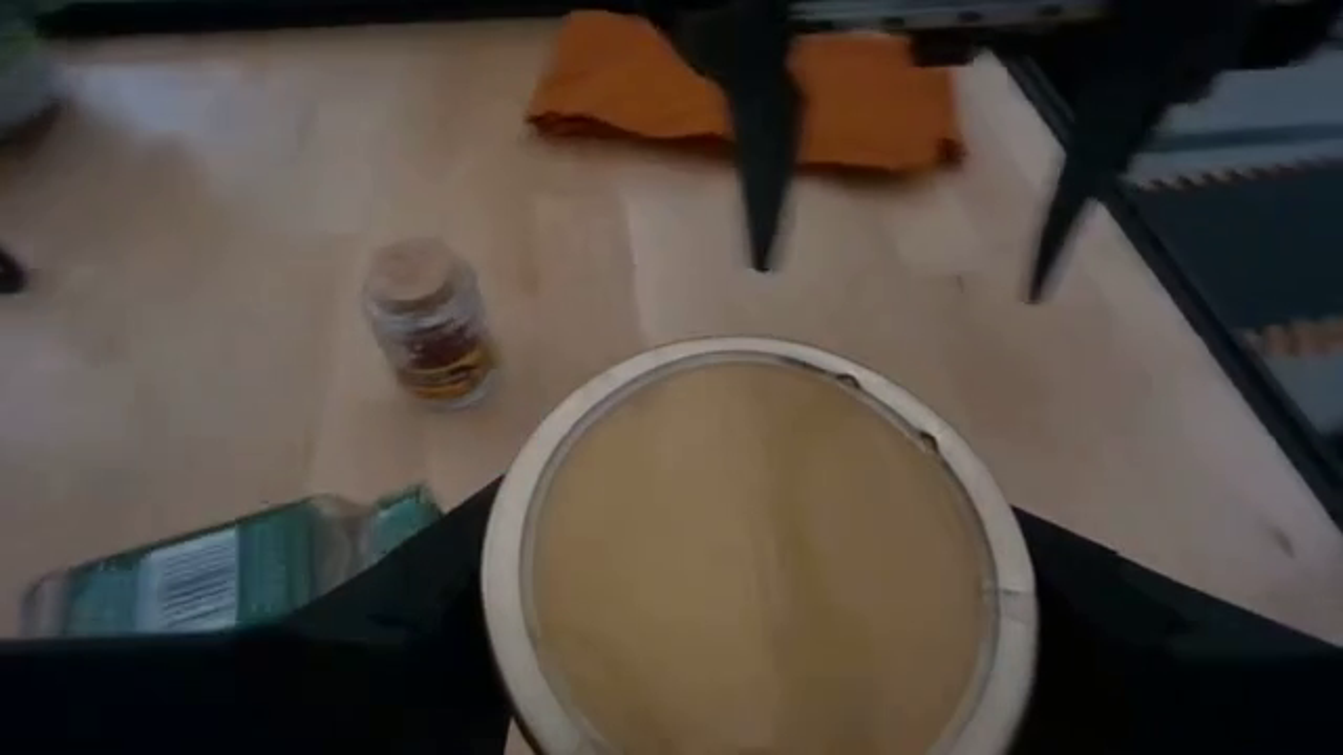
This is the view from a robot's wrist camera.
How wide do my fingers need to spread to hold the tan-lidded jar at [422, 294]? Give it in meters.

0.038 m

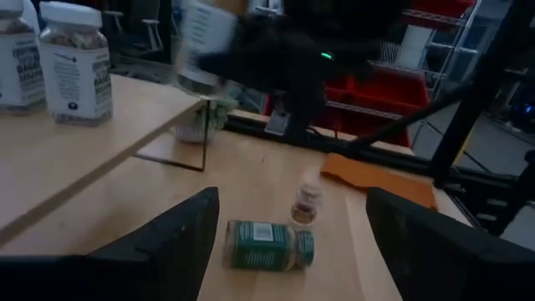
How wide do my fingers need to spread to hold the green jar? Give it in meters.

0.054 m

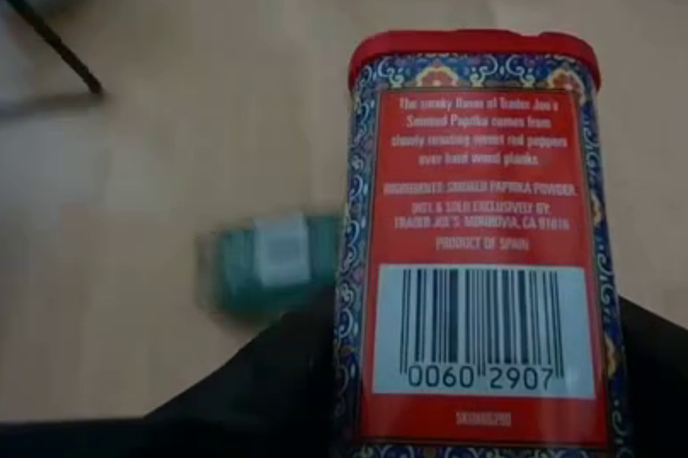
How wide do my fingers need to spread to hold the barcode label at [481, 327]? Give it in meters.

0.018 m

